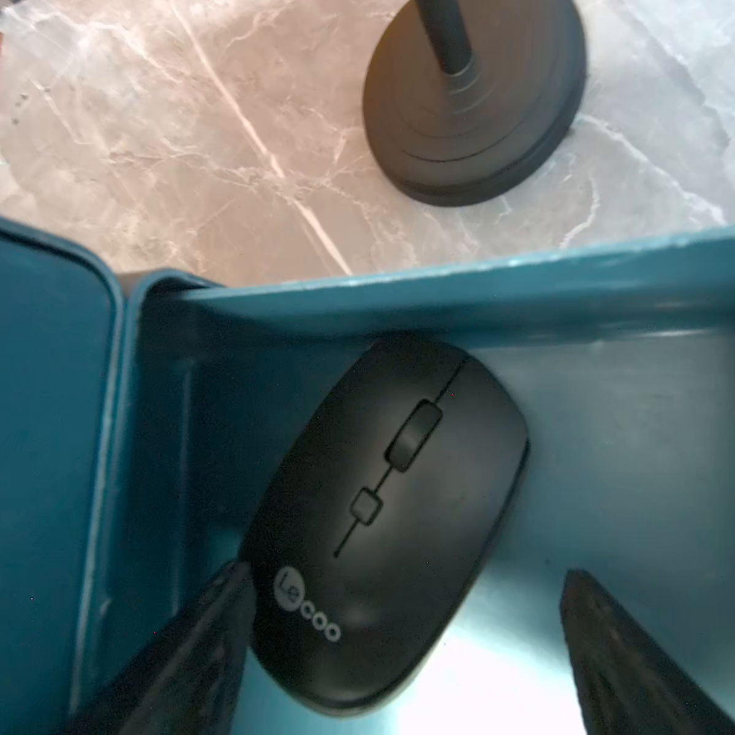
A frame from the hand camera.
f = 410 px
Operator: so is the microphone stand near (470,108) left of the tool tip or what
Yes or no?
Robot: No.
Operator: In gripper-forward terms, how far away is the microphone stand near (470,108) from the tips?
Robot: Estimated 16 cm.
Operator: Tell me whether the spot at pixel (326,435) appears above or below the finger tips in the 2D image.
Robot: The spot at pixel (326,435) appears above the finger tips in the 2D image.
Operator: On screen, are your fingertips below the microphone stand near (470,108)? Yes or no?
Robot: Yes.
